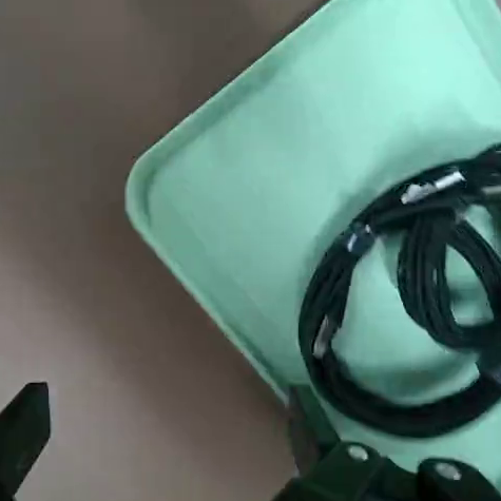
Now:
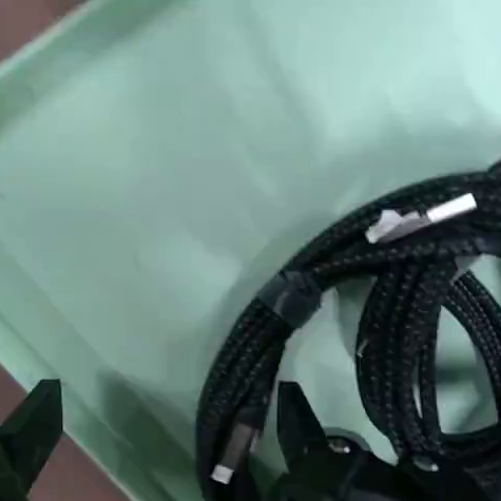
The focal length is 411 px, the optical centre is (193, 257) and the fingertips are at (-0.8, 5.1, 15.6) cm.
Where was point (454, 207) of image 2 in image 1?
[452, 181]
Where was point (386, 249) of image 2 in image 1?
[412, 207]
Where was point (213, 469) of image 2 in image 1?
[313, 350]
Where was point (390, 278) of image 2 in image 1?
[416, 225]
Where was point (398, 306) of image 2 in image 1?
[423, 242]
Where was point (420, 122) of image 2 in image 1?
[429, 128]
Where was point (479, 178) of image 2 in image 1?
[465, 164]
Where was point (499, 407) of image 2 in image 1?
[493, 310]
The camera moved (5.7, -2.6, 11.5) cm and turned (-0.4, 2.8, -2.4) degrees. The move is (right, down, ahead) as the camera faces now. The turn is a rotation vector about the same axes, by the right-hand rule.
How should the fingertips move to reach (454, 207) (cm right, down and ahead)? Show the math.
Match in image 1: (452, 181)
Lens distortion: small, but there's too little parallax to triangulate reliably
Depth by eye ≈ 14.2 cm
Right of the camera = (x − centre x) × depth ÷ focal length = (454 − 193) × 14.2 ÷ 411 = 9.0 cm
Down from the camera = (y − centre y) × depth ÷ focal length = (207 − 257) × 14.2 ÷ 411 = -1.7 cm
From the fingertips = (right, down, depth) − fingertips = (9.0, -1.7, 14.2) − (-0.8, 5.1, 15.6) = (9.8, -6.8, -1.4) cm
Would the fingertips close on that exact spot? no
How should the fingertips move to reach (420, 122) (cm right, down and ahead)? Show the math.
Match in image 1: (429, 128)
Lens distortion: small, but there's too little parallax to triangulate reliably
Depth by eye ≈ 17.8 cm
Right of the camera = (x − centre x) × depth ÷ focal length = (420 − 193) × 17.8 ÷ 411 = 9.8 cm
Down from the camera = (y − centre y) × depth ÷ focal length = (122 − 257) × 17.8 ÷ 411 = -5.8 cm
From the fingertips = (right, down, depth) − fingertips = (9.8, -5.8, 17.8) − (-0.8, 5.1, 15.6) = (10.6, -10.9, 2.2) cm
Would the fingertips close on that exact spot? no
